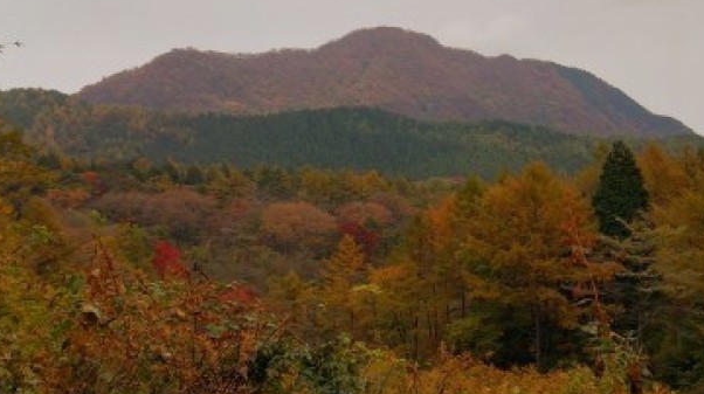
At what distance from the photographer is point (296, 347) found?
5.43m

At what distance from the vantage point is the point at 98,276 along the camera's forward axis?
531cm

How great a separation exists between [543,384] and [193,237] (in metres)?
67.7

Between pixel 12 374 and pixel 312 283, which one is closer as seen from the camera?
pixel 12 374

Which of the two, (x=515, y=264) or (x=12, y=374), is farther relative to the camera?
(x=515, y=264)

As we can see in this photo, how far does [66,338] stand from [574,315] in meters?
25.0

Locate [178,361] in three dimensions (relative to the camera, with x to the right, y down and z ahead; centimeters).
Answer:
(-112, 107, 498)

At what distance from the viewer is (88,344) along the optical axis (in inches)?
189

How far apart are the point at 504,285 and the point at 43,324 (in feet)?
79.9

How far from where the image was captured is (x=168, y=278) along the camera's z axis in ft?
20.4

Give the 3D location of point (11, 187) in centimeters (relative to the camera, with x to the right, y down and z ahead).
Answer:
(-3133, -95, 7084)

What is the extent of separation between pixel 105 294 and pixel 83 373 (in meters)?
0.69

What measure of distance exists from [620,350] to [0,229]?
10762 mm

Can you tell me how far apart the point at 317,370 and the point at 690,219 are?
804 inches

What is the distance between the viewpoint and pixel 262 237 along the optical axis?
3093 inches

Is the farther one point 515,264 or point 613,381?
point 515,264

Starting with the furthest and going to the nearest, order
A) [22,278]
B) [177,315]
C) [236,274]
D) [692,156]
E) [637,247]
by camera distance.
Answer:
1. [236,274]
2. [692,156]
3. [637,247]
4. [22,278]
5. [177,315]

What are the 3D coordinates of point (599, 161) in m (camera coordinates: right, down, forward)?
(17.46, -2.47, 51.05)

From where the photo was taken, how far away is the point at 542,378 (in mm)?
20128

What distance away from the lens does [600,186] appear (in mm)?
31923

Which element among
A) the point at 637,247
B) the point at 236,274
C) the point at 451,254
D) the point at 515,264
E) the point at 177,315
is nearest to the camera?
the point at 177,315

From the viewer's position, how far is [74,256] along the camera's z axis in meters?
28.6

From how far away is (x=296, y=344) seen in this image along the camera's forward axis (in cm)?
549
